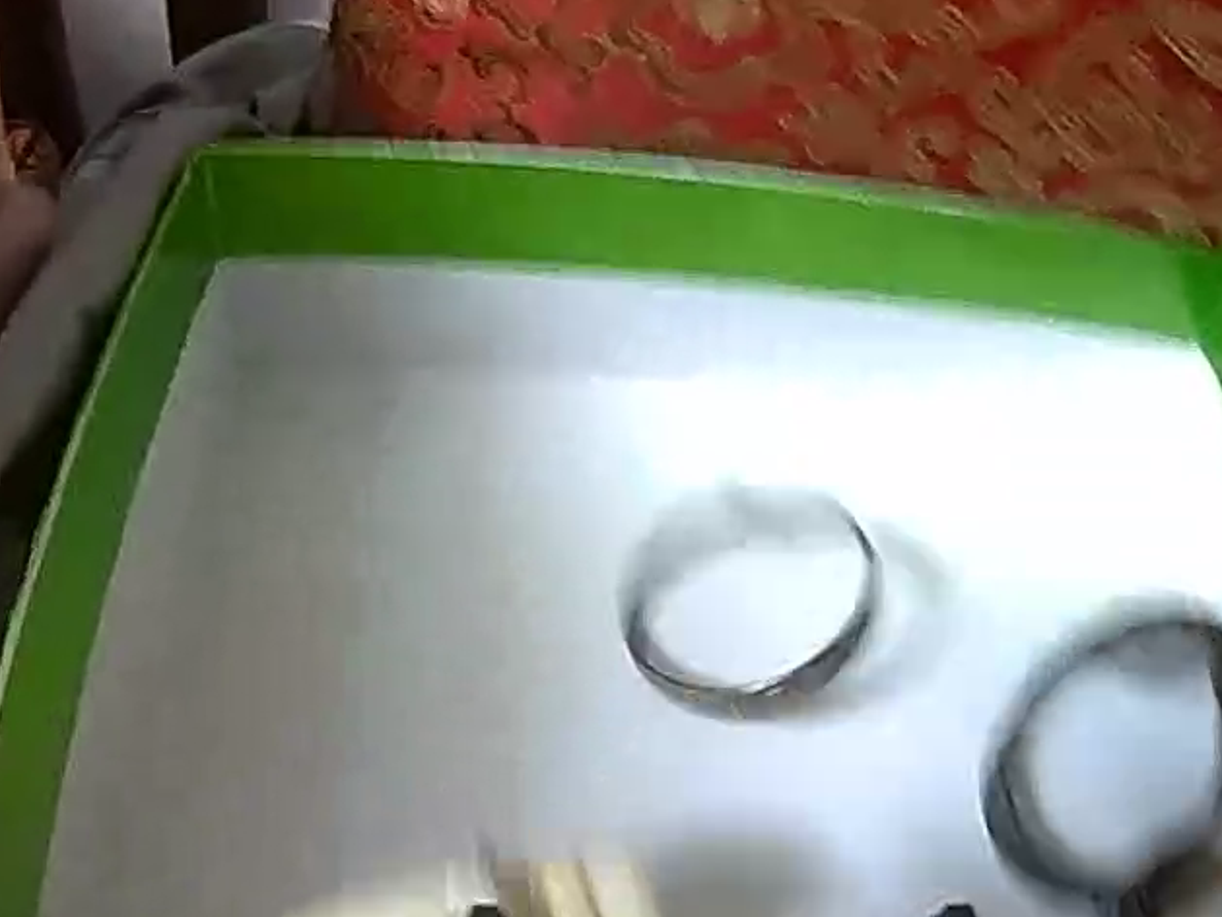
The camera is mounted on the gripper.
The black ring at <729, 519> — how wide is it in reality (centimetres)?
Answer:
6.2 centimetres
